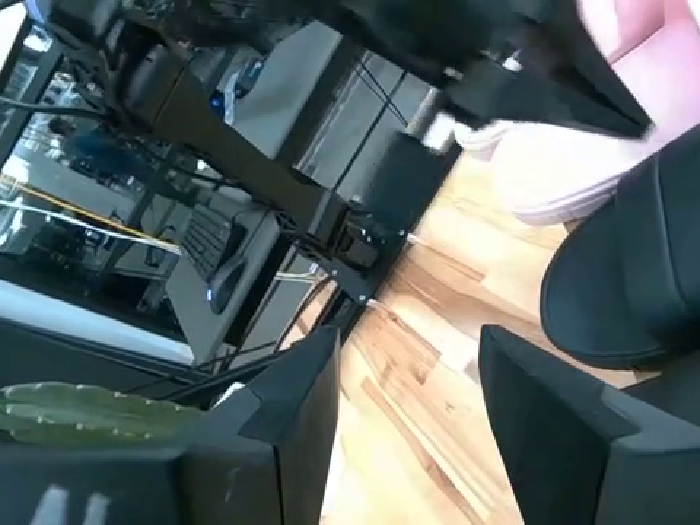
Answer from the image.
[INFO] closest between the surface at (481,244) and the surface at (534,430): The surface at (534,430).
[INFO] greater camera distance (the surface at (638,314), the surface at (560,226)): The surface at (560,226).
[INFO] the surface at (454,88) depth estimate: 22.2cm.
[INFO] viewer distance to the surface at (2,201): 320.6cm.
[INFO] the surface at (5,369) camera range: 280.8cm.
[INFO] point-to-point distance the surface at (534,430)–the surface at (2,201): 392.1cm.
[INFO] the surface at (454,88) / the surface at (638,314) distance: 12.9cm.
